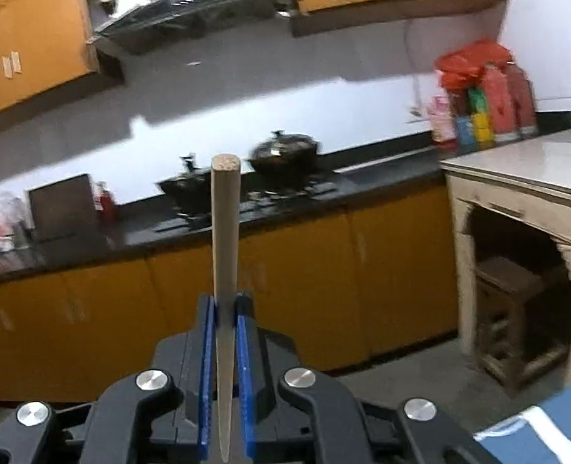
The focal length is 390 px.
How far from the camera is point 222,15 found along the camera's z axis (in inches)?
59.43

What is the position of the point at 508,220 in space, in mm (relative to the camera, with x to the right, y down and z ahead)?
(913, -31, 1385)

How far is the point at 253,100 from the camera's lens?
1807mm

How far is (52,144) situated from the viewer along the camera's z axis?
69.87 inches

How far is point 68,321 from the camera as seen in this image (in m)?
1.41

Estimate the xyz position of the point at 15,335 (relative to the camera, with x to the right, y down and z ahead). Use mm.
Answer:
(-1206, 502, 1412)

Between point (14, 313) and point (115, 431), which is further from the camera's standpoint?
point (14, 313)

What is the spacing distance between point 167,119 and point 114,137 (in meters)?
0.30

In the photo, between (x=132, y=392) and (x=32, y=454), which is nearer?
(x=32, y=454)

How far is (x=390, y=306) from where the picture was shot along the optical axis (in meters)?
1.49

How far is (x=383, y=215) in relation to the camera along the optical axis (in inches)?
54.86

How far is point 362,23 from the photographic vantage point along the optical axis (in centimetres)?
171.8

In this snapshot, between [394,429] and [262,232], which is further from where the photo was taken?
[262,232]

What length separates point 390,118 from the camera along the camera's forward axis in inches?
73.55

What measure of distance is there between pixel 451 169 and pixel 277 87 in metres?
0.96

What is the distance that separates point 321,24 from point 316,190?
80.4 centimetres

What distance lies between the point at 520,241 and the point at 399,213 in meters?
0.52
